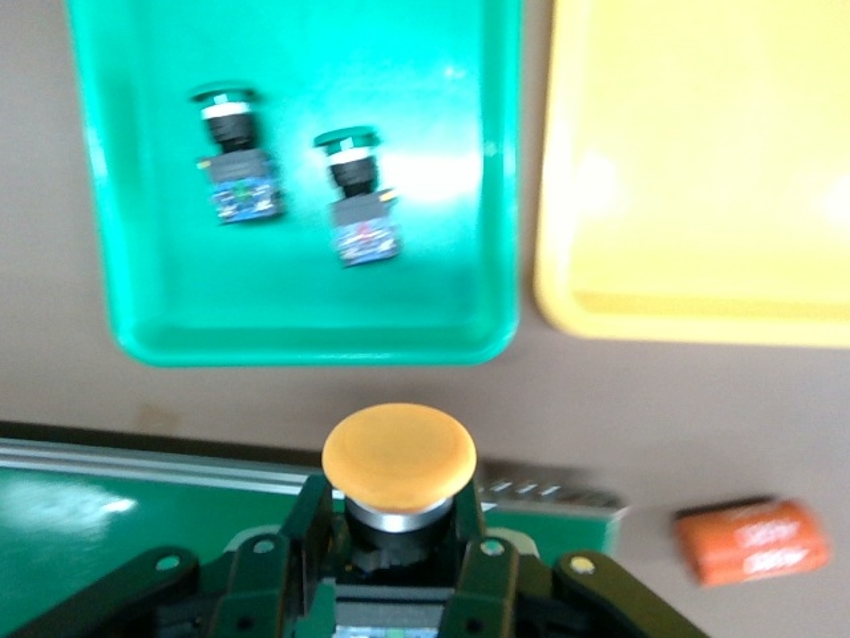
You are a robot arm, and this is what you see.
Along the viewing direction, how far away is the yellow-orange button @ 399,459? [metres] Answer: About 0.136 metres.
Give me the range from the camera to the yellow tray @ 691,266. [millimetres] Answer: About 335 millimetres.
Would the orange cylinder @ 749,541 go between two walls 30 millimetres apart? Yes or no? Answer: No.
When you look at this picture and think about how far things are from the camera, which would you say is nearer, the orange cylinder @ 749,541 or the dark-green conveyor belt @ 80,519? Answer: The dark-green conveyor belt.
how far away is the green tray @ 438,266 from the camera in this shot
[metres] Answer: About 0.335 metres.
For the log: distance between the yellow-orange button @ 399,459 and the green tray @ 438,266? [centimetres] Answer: About 21.2 centimetres.
